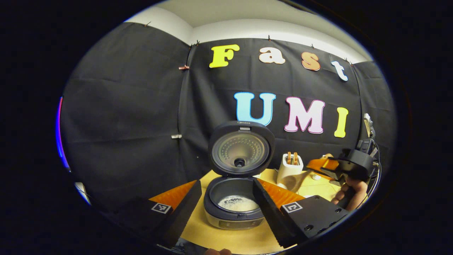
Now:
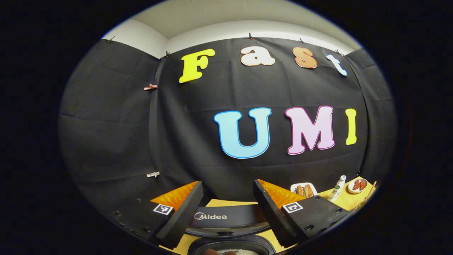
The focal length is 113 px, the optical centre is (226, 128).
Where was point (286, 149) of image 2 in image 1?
[283, 126]
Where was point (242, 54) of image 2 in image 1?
[260, 52]
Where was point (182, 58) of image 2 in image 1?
[212, 48]
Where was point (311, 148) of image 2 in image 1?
[303, 130]
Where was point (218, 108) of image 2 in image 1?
[237, 89]
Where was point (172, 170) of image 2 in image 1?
[192, 134]
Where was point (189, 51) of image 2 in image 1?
[217, 43]
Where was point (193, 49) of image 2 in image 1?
[221, 42]
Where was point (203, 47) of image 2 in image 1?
[230, 42]
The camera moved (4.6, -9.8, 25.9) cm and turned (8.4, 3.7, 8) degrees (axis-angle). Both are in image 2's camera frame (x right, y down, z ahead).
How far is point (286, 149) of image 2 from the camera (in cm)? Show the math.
Match in image 1: (283, 126)
Lens distortion: too large to triangulate
Depth by eye ≈ 58.0 cm
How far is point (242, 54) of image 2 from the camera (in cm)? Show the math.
Match in image 1: (260, 52)
Lens distortion: too large to triangulate
Depth by eye ≈ 64.9 cm
